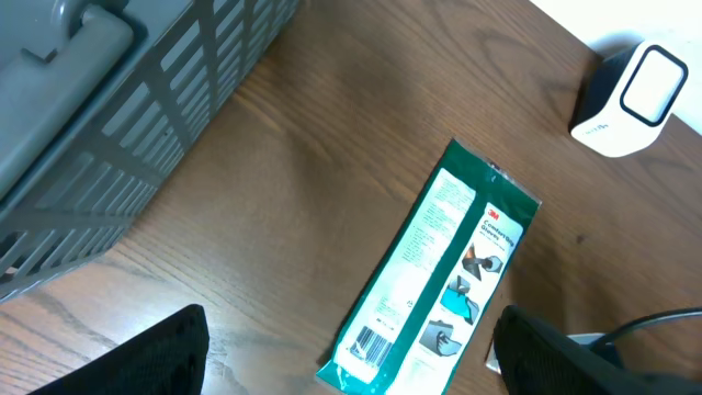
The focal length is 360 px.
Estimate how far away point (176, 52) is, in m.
0.149
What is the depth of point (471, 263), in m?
0.404
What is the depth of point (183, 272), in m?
0.333
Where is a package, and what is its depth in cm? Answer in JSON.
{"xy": [408, 329], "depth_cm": 37.3}
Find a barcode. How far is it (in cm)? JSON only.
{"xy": [371, 346], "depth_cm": 36.0}
